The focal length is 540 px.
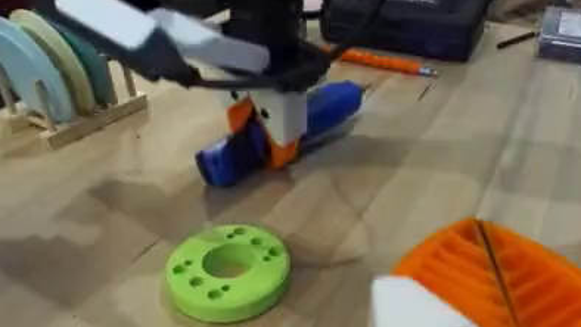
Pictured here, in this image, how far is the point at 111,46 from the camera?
1.106ft

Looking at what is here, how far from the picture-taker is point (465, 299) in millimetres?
129

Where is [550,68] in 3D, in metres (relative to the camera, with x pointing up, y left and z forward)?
(0.137, -0.372, 0.745)

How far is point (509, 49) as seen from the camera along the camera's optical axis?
31.98 inches

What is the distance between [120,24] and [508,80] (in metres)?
0.54

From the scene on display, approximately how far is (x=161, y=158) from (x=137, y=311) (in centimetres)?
21.2

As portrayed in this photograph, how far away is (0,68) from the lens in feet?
1.98

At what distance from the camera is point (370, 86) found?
708mm

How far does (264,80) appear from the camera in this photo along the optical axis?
0.43 meters

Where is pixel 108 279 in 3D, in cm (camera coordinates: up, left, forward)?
(-8.7, 13.5, 41.4)

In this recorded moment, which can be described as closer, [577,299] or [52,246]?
[577,299]

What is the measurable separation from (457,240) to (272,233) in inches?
12.23

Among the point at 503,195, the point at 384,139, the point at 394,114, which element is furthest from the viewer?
the point at 394,114

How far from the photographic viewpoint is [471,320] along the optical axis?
4.82 inches

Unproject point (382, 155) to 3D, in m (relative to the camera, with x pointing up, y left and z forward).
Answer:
(0.008, -0.096, 0.554)

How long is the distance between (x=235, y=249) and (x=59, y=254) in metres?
0.14

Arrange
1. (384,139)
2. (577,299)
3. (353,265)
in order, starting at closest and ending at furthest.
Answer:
1. (577,299)
2. (353,265)
3. (384,139)

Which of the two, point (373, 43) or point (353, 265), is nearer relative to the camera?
point (353, 265)

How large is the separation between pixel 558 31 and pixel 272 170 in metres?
0.53

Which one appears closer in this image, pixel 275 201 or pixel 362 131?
pixel 275 201

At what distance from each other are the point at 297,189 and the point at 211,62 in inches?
5.98

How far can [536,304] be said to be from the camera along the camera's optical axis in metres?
0.13

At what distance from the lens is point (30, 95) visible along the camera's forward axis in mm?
595
